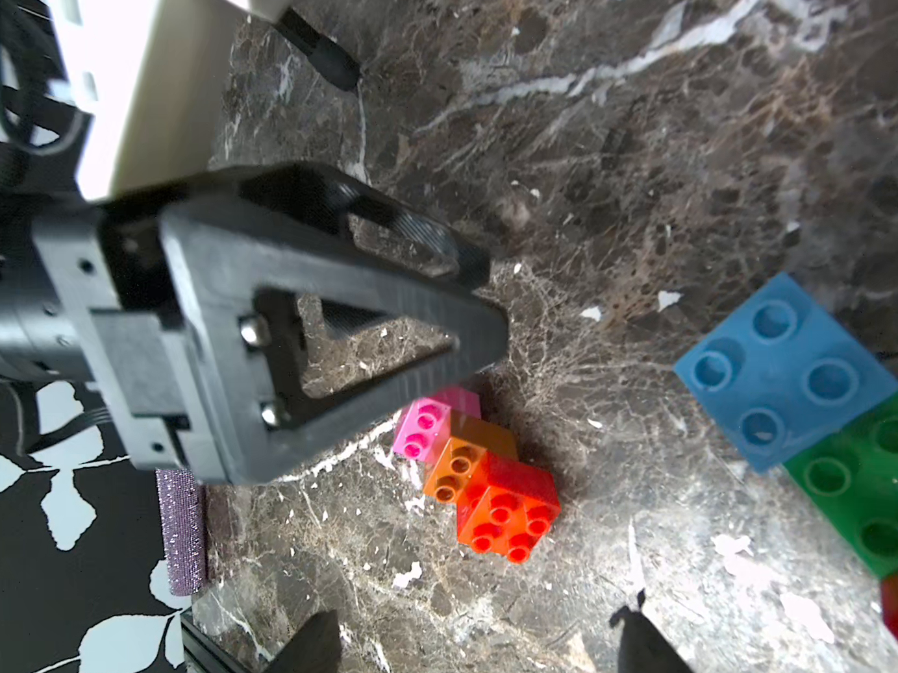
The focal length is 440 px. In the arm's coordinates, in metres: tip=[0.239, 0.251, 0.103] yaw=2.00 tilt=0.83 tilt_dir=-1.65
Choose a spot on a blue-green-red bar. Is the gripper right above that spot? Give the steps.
Blue-green-red bar: pixel (869, 462)
Going straight down, the gripper lands at: (648, 507)
Gap right in the image ≈ 0.060 m
Gap up in the image ≈ 0.032 m
Image right, in the arm's axes = (cos(yaw), sin(yaw)) = (cos(2.00), sin(2.00)) = (-0.416, 0.909)
Image up, in the arm's axes = (-sin(yaw), cos(yaw)) = (-0.909, -0.416)
Move = gap right × image right + gap up × image up = 0.060 × (-0.416, 0.909) + 0.032 × (-0.909, -0.416) = (-0.054, 0.041) m
Goal = tip + move = (0.239, 0.251) + (-0.054, 0.041) = (0.185, 0.292) m
Length of the move = √((-0.054)² + 0.041²) = 0.068 m
Lined up (within 0.02 m)? 0.068 ≥ 0.02, so no
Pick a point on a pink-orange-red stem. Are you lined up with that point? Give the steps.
Pink-orange-red stem: pixel (482, 474)
Going straight down, the gripper lands at: (648, 507)
Gap right in the image ≈ -0.050 m
Gap up in the image ≈ 0.009 m
Image right, in the arm's axes = (cos(yaw), sin(yaw)) = (cos(2.00), sin(2.00)) = (-0.416, 0.909)
Image up, in the arm's axes = (-sin(yaw), cos(yaw)) = (-0.909, -0.416)
Move = gap right × image right + gap up × image up = -0.050 × (-0.416, 0.909) + 0.009 × (-0.909, -0.416) = (0.013, -0.049) m
Goal = tip + move = (0.239, 0.251) + (0.013, -0.049) = (0.252, 0.202) m
Length of the move = √(0.013² + (-0.049)²) = 0.051 m
Lined up (within 0.02 m)? 0.051 ≥ 0.02, so no
